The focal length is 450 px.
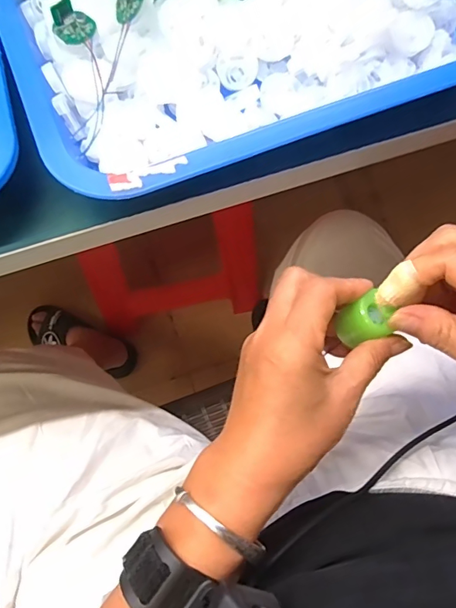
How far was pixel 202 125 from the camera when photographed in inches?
11.23

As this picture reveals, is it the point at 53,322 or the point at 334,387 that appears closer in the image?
the point at 334,387

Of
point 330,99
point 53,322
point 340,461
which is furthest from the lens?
point 53,322

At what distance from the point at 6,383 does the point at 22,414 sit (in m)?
0.046

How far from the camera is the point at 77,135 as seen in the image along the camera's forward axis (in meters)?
0.270

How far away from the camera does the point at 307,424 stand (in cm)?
23.7

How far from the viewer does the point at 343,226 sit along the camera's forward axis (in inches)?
22.50

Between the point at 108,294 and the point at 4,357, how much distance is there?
12.93 inches

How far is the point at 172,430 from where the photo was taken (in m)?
0.498

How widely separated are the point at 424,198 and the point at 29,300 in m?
1.168

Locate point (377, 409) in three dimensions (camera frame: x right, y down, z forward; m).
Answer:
(0.140, 0.099, 0.418)

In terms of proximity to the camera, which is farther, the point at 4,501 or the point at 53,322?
the point at 53,322

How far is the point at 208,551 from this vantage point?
0.231 meters

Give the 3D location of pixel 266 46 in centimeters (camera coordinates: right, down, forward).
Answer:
(2.4, -16.2, 29.3)

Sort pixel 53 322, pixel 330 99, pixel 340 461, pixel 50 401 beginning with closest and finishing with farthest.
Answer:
pixel 330 99 → pixel 340 461 → pixel 50 401 → pixel 53 322

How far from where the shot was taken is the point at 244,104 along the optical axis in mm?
289

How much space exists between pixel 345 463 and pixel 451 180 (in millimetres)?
1136

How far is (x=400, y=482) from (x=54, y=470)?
0.318 metres

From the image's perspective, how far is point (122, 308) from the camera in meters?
0.883

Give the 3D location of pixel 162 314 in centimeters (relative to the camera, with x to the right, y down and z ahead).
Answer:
(-15.2, 2.7, 103.4)

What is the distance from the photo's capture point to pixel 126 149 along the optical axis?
0.256 metres

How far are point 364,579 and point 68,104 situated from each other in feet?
1.017

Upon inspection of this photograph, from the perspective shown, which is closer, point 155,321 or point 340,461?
point 340,461
